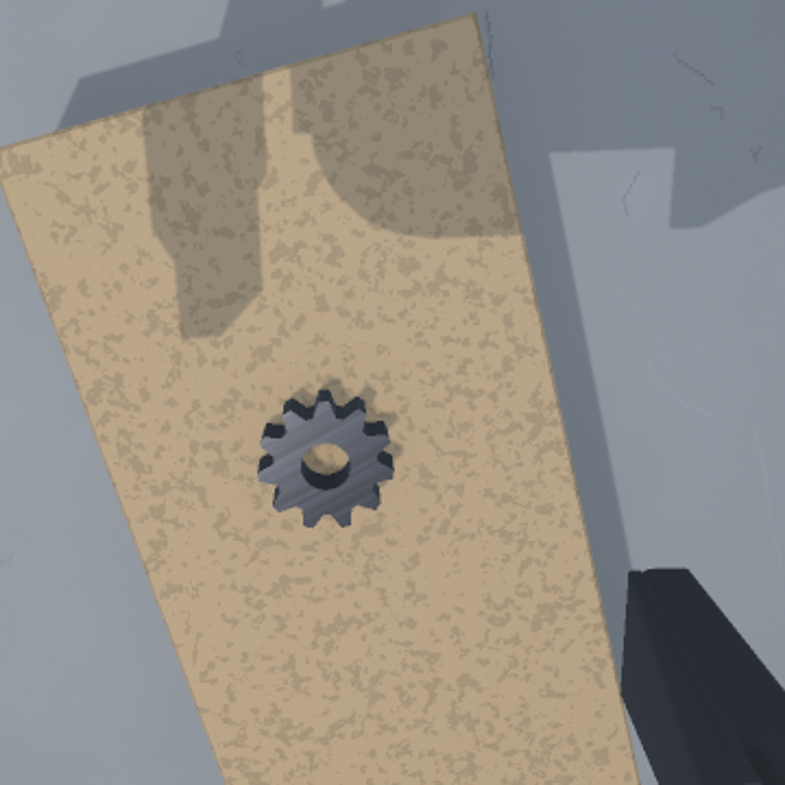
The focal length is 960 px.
The approach-axis offset between the TCP and point (557, 670) is ninety-five millimetres.
To touch the box seen at (382, 304), the robot must shift its gripper fourteen millimetres to the right, nineteen millimetres up and ninety-seven millimetres forward.
The gap between the jaw tips and the gear seen at (315, 485) is about ninety millimetres.
To point right at point (781, 648), the image-frame shift for the gripper is down.
The depth of point (781, 648) is two hundred eighty-six millimetres.
In the plane perpendicular to the gripper's axis, the tool must move to align with point (557, 670) by fifty-seven millimetres to the right and seventy-one millimetres down.
Seen from the wrist camera, point (781, 648) is offset from the fingertips by one hundred thirty-six millimetres to the right.
